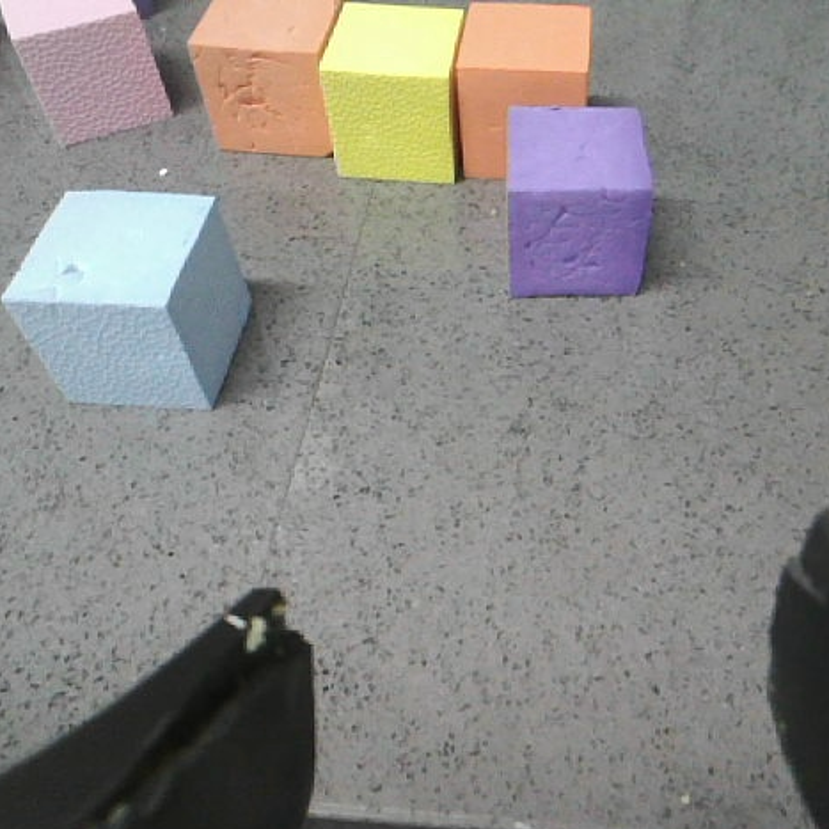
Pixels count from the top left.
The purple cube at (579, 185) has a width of 5.7 cm.
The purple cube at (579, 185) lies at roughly 34.8 cm from the camera.
